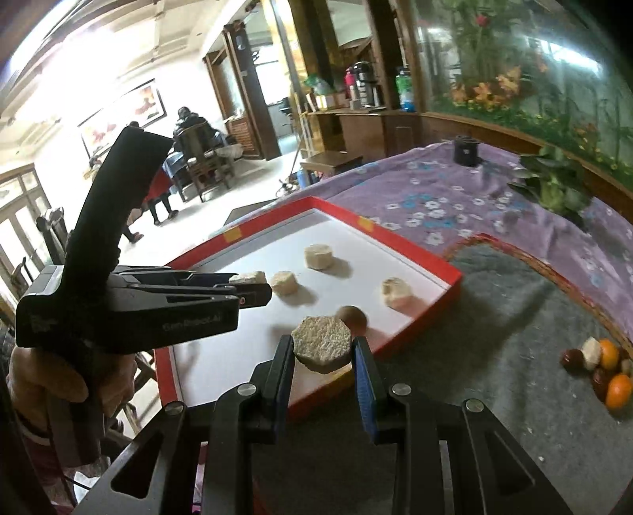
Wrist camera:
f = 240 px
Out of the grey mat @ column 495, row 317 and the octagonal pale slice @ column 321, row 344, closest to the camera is the octagonal pale slice.
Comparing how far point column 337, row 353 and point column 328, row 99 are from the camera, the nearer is point column 337, row 353.
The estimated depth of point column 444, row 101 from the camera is ninety-eight centimetres.
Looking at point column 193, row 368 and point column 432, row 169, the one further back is point column 432, row 169.
